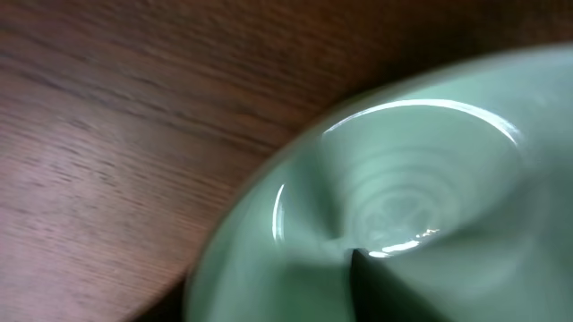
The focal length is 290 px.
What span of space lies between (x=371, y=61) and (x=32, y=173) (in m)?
0.121

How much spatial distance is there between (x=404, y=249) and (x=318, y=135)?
5.3 cm

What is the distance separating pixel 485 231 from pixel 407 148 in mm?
44

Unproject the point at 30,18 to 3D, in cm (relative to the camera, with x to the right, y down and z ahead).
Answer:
(-7.3, -4.1, 8.2)

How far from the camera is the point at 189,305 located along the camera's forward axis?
0.222 feet

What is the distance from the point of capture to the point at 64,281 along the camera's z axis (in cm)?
12.4

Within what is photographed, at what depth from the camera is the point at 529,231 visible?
99mm

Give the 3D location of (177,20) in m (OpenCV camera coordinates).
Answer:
(-0.031, -0.040, 0.080)

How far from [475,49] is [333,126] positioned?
0.147 ft

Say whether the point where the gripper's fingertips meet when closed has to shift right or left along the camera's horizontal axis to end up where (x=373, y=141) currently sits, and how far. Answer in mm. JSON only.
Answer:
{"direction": "right", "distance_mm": 27}

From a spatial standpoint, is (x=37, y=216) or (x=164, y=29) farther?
(x=37, y=216)

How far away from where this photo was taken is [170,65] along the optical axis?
0.086 metres

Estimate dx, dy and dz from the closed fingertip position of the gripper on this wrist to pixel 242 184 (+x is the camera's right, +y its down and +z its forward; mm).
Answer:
(-15, -26, 5)

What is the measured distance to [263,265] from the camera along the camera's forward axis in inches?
3.99

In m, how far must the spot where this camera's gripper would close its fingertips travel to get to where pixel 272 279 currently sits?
0.011

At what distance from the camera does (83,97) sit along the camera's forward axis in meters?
0.091

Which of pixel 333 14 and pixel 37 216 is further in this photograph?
pixel 37 216

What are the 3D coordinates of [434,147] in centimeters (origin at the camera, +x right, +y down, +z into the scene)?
(4.4, -0.5, 8.7)

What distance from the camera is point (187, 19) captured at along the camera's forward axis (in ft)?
0.263

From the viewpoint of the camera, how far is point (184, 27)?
0.266 feet

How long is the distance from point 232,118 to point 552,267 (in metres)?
0.127

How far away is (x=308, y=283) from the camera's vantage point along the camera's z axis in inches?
4.12

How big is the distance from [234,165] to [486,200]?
8.4cm

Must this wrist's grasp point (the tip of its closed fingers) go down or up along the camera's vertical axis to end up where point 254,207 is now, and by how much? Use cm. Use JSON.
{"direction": "up", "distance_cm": 1.9}
